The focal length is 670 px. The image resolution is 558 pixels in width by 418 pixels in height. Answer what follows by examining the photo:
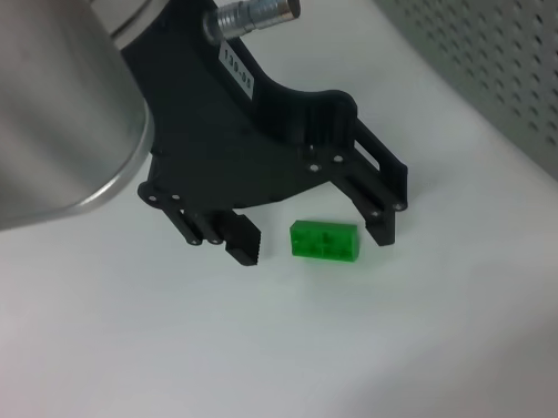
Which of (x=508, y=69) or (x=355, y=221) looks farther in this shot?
(x=355, y=221)

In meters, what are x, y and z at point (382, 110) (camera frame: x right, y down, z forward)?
(0.055, -0.053, 0.363)

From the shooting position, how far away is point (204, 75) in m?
0.19

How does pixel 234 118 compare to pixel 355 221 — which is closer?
pixel 234 118

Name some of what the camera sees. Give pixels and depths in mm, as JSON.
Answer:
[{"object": "small green block", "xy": [325, 240], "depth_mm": 321}]

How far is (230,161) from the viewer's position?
235mm

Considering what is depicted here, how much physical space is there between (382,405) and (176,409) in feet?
0.31

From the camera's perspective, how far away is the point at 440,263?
0.31 meters

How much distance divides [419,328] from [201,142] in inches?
5.34

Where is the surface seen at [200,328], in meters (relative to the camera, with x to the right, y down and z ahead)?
(-0.039, 0.059, 0.329)

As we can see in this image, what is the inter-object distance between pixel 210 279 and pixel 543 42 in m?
0.19

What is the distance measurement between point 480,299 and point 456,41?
0.379 feet

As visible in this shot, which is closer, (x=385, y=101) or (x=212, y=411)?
(x=212, y=411)

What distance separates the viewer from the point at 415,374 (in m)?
0.29

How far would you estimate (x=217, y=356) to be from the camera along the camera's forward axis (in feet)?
1.04

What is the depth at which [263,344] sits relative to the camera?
315 mm

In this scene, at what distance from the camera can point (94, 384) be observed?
1.086 feet

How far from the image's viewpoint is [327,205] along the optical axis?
0.34 metres
